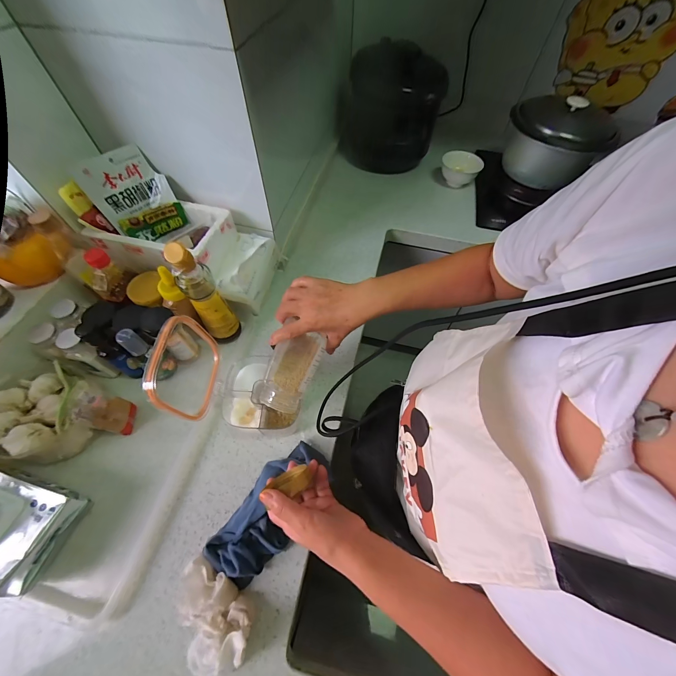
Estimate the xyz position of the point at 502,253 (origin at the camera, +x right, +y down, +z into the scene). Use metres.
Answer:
(0.164, -0.084, 0.288)

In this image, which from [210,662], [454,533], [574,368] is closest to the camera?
[574,368]

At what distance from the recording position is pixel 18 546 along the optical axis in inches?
14.83

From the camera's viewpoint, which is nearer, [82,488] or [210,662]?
[210,662]

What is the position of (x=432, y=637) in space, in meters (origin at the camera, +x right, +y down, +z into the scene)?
(0.086, 0.271, 0.261)

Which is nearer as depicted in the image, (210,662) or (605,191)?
(605,191)

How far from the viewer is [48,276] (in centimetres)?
53.9

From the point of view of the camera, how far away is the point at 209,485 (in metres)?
0.493

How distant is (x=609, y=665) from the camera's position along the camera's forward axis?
149mm

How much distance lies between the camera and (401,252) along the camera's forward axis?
0.925 meters

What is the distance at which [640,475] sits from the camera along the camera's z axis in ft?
0.466

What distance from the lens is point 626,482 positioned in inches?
5.67

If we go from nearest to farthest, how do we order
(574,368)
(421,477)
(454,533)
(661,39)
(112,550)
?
(574,368), (454,533), (421,477), (112,550), (661,39)

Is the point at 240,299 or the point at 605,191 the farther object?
the point at 240,299

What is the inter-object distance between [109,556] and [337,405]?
419 millimetres

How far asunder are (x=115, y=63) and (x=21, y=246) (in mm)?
338

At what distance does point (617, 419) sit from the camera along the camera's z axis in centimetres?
15.7

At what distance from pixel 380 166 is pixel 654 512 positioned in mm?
1048

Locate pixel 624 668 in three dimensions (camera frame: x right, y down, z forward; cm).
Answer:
(14.1, 16.3, 14.2)

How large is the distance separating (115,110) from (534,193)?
39.72 inches

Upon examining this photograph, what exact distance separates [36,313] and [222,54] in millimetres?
566

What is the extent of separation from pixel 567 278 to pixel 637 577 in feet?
0.561

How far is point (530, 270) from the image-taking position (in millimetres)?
250
